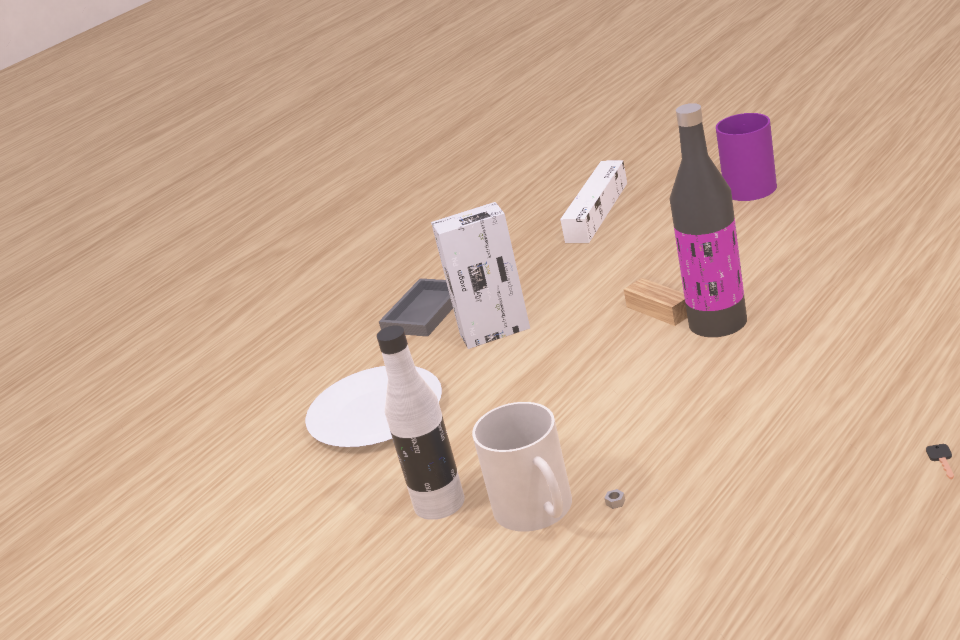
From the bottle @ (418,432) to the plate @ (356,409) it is 1.0 feet.
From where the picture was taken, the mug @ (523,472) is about 4.4 feet away.
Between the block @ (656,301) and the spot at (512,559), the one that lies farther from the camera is the block @ (656,301).
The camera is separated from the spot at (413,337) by 5.9 feet.
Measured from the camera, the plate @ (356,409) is 5.4 feet away.
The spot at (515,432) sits 4.6 feet from the camera.
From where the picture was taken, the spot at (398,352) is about 4.4 feet away.
